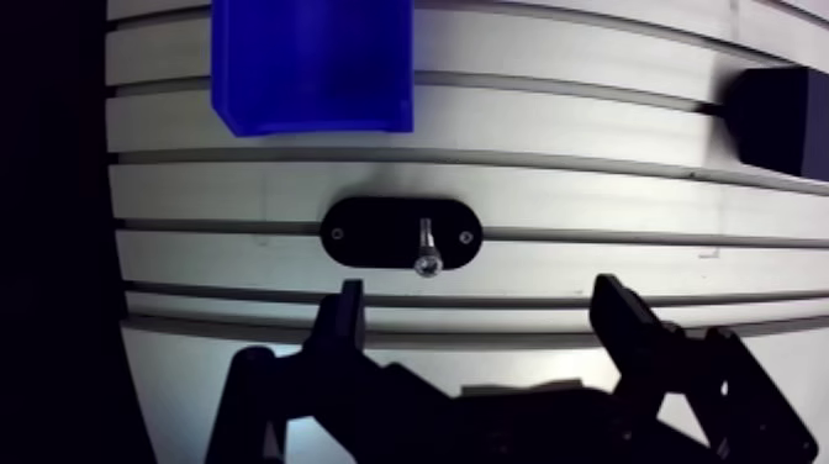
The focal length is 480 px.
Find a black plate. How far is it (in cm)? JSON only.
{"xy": [364, 232], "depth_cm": 29.6}
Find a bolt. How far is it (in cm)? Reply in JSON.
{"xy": [424, 247], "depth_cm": 26.9}
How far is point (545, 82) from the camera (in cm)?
29.1
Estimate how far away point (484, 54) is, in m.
0.28
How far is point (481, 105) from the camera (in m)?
0.29
